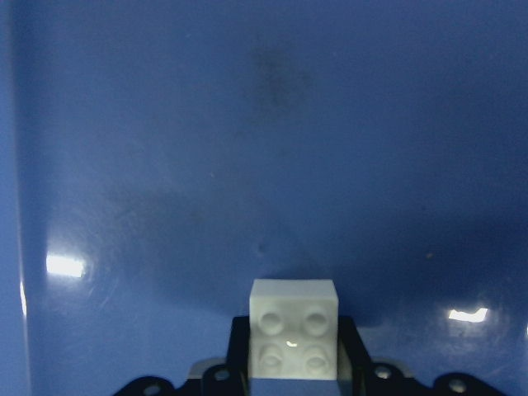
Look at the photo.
Depth to the block, please. Answer in inches. 5.4
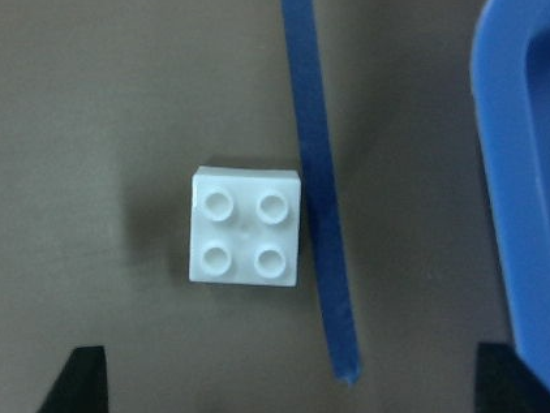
Depth to the block, please. Answer in inches. 7.1
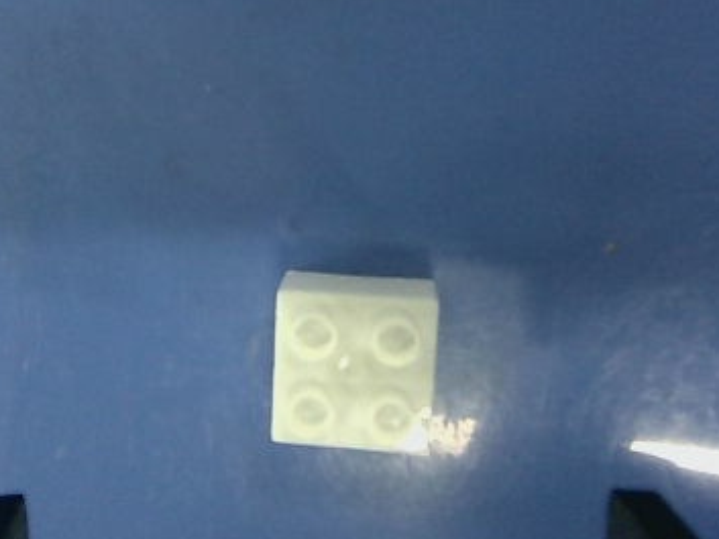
Depth to the block, please. Answer in inches. 7.6
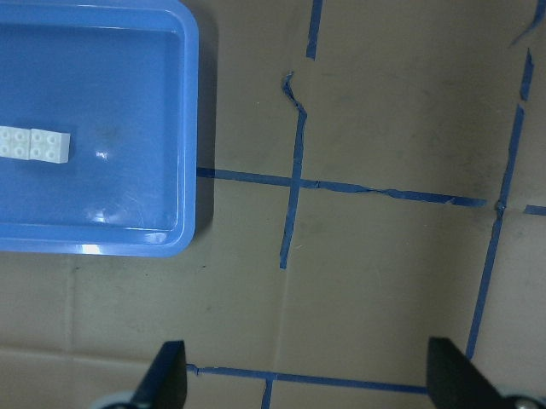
Depth to the block at <49, 146>, please. Answer in inches. 16.5
